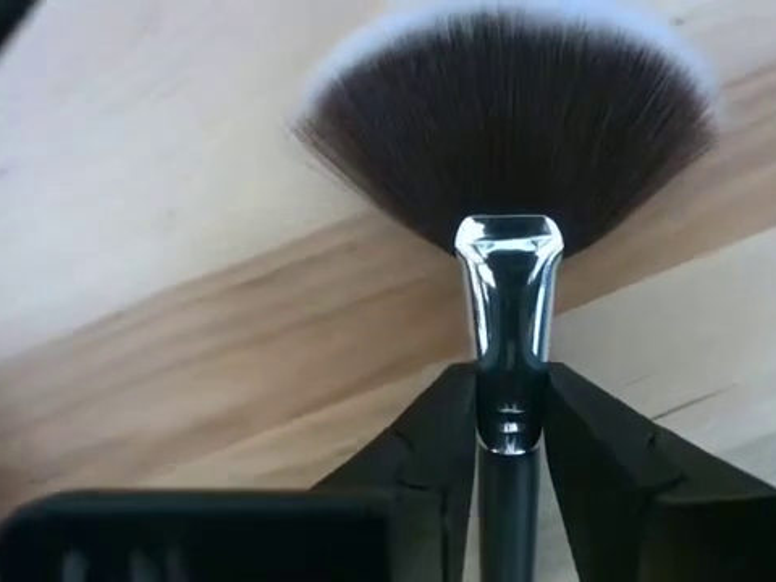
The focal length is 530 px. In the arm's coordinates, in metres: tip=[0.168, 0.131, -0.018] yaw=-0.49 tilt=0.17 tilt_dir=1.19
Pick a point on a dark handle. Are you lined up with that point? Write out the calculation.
Dark handle: pixel (508, 505)
Where the gripper would land: (512, 387)
Error right in the image ≈ -0.002 m
Error up in the image ≈ -0.020 m
Image right, in the arm's axes = (cos(yaw), sin(yaw)) = (cos(-0.49), sin(-0.49)) = (0.882, -0.471)
Image up, in the arm's axes = (-sin(yaw), cos(yaw)) = (0.471, 0.882)
Move = error right × image right + error up × image up = -0.002 × (0.882, -0.471) + (-0.020) × (0.471, 0.882) = (-0.011, -0.017) m
Goal = tip + move = (0.168, 0.131) + (-0.011, -0.017) = (0.157, 0.114) m
Distance to move = √((-0.011)² + (-0.017)²) = 0.02025 m
Lined up (within 0.02 m)? 0.02025 ≥ 0.02, so no
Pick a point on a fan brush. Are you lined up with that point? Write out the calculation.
Fan brush: pixel (508, 146)
Where the gripper would land: (512, 387)
Error right in the image ≈ -0.003 m
Error up in the image ≈ 0.047 m
Image right, in the arm's axes = (cos(yaw), sin(yaw)) = (cos(-0.49), sin(-0.49)) = (0.882, -0.471)
Image up, in the arm's axes = (-sin(yaw), cos(yaw)) = (0.471, 0.882)
Move = error right × image right + error up × image up = -0.003 × (0.882, -0.471) + 0.047 × (0.471, 0.882) = (0.019, 0.043) m
Goal = tip + move = (0.168, 0.131) + (0.019, 0.043) = (0.187, 0.174) m
Distance to move = √(0.019² + 0.043²) = 0.047 m
Lined up (within 0.02 m)? 0.047 ≥ 0.02, so no
